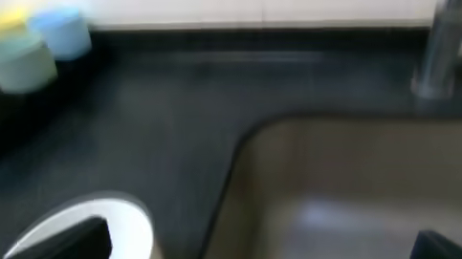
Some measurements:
If the gripper needs to retreat from the faucet at x=458, y=41, does it go right or left from the camera's viewpoint?
(A) left (B) right
(A) left

If the gripper's lateral error is its position minus the faucet at x=458, y=41's, with leftward positive in the camera view, is that error positive or negative?
(A) negative (B) positive
(B) positive

